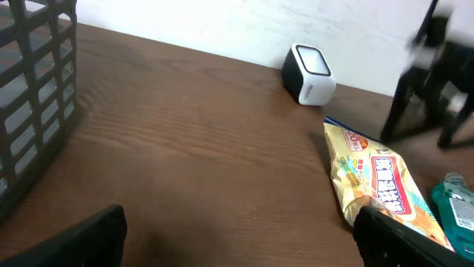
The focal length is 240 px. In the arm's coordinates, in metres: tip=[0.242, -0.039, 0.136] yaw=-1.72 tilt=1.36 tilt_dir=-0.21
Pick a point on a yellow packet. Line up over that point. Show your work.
Yellow packet: pixel (371, 177)
Spot straight below the gripper: below the image
Offset right in the image ≈ 0.218 m
Offset up in the image ≈ 0.163 m
Image right, in the arm's axes = (cos(yaw), sin(yaw)) = (cos(-1.72), sin(-1.72)) = (-0.149, -0.989)
Image up, in the arm's axes = (-sin(yaw), cos(yaw)) = (0.989, -0.149)
Move = offset right × image right + offset up × image up = 0.218 × (-0.149, -0.989) + 0.163 × (0.989, -0.149) = (0.129, -0.240) m
New position = tip + move = (0.242, -0.039) + (0.129, -0.240) = (0.371, -0.279) m
Length of the move = √(0.129² + (-0.240)²) = 0.272 m
Already lined up (within 0.02 m)? 0.272 ≥ 0.02, so no
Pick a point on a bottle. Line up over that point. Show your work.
Bottle: pixel (452, 195)
Spot straight below the gripper: below the image
Offset right in the image ≈ 0.358 m
Offset up in the image ≈ 0.165 m
Image right, in the arm's axes = (cos(yaw), sin(yaw)) = (cos(-1.72), sin(-1.72)) = (-0.149, -0.989)
Image up, in the arm's axes = (-sin(yaw), cos(yaw)) = (0.989, -0.149)
Move = offset right × image right + offset up × image up = 0.358 × (-0.149, -0.989) + 0.165 × (0.989, -0.149) = (0.110, -0.379) m
New position = tip + move = (0.242, -0.039) + (0.110, -0.379) = (0.352, -0.418) m
Length of the move = √(0.110² + (-0.379)²) = 0.395 m
Already lined up (within 0.02 m)? 0.395 ≥ 0.02, so no
